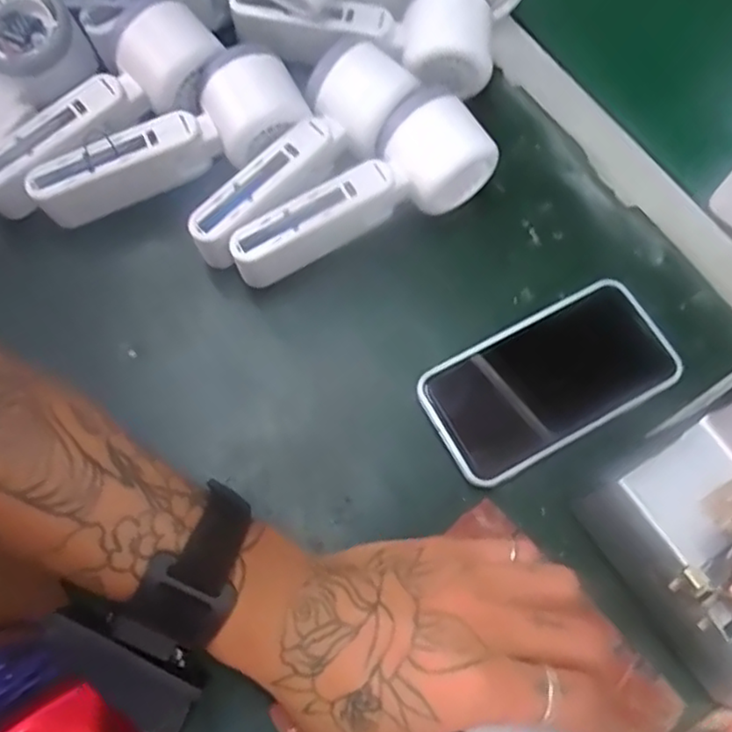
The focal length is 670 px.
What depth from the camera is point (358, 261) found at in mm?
415

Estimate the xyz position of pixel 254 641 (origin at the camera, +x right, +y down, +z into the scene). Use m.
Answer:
(-0.045, 0.111, 0.272)

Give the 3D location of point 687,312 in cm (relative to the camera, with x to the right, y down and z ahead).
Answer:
(19.8, -3.3, 41.3)

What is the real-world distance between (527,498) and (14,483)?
257mm

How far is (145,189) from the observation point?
41.0 centimetres

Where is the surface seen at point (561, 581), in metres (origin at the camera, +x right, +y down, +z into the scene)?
(0.083, 0.092, 0.287)

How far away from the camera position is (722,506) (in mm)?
294

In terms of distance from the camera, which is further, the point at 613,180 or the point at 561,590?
the point at 613,180

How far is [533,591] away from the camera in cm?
28.5

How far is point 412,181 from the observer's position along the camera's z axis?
1.309 feet

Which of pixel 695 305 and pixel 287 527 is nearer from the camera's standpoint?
pixel 287 527

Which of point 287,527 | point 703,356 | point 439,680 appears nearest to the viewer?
point 439,680

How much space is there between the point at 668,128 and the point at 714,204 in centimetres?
10.7

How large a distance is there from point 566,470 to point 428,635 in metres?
0.160

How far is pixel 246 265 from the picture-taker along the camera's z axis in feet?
1.265

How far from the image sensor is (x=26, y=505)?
0.248 m

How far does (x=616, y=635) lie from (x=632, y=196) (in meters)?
0.270

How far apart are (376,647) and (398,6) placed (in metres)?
0.386

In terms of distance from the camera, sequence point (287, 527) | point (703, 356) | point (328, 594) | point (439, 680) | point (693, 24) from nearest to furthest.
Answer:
point (439, 680) < point (328, 594) < point (287, 527) < point (703, 356) < point (693, 24)

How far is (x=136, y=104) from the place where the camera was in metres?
0.403

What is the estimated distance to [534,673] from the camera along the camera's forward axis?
0.256 meters

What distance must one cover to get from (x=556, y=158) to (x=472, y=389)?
17.1cm

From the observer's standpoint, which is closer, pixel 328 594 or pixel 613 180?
pixel 328 594
